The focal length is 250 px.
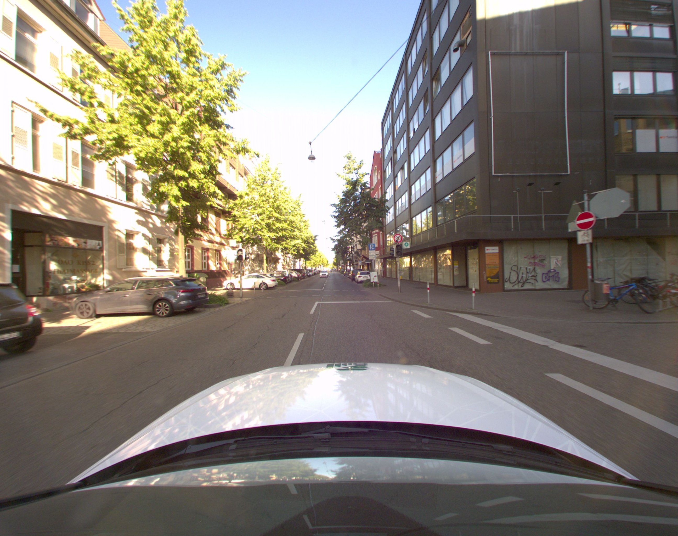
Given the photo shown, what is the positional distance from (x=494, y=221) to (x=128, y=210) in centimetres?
2065

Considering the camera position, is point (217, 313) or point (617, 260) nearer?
point (217, 313)

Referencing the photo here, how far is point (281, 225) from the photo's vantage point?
2604 centimetres

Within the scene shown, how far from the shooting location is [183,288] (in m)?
9.44

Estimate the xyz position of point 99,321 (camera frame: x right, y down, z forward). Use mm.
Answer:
(-8303, 1837, 8628)

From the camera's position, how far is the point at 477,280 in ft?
45.5

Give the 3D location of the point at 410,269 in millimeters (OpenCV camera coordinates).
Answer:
(6740, 311, 25570)

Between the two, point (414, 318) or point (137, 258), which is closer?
point (414, 318)

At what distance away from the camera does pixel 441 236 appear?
58.8 ft

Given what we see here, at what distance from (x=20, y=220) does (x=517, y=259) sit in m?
22.1

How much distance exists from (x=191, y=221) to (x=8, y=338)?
10.5 metres

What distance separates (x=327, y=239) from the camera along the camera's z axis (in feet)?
159

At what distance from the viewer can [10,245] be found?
9.50m

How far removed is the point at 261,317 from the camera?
8.60 m

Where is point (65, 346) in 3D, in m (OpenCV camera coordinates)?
(-6.12, 1.73, 5.57)

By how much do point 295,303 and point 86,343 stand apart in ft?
24.4

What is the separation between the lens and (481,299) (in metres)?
11.7

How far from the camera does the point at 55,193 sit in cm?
1108

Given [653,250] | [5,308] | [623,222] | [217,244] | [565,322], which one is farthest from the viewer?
[217,244]

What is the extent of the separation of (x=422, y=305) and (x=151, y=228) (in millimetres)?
17821

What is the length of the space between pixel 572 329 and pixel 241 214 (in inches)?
971

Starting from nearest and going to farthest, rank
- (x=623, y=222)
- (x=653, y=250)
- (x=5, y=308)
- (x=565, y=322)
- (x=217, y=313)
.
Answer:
(x=5, y=308), (x=565, y=322), (x=217, y=313), (x=623, y=222), (x=653, y=250)

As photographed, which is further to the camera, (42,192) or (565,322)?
(42,192)
